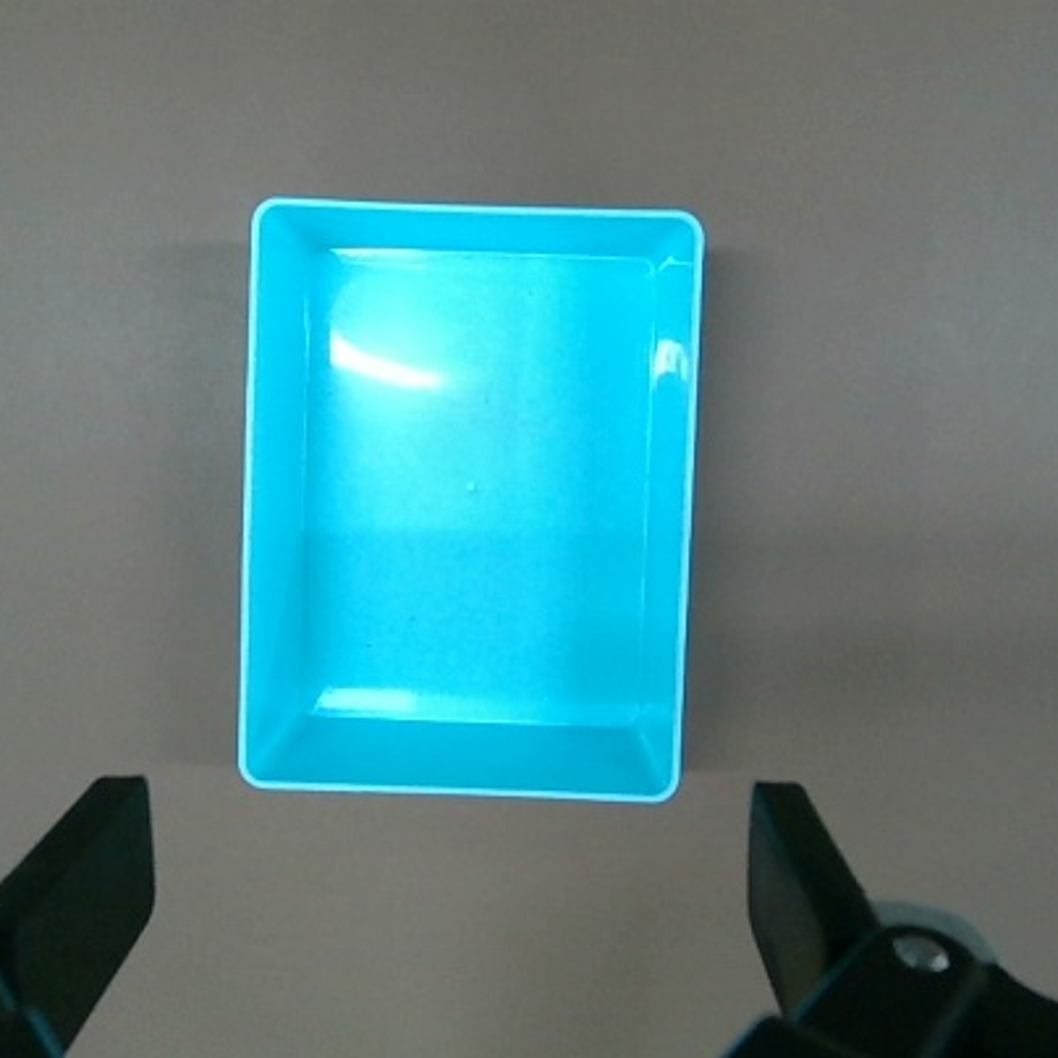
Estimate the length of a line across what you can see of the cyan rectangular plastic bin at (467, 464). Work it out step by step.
Real size ~ 24.6 cm
Opposite edges: (246, 492), (691, 507)
Size in pixels = sqrt((691 - 246)**2 + (507 - 492)**2) = 445 px
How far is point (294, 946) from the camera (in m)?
0.659
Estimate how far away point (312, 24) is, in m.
0.634
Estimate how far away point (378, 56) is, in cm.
63.5
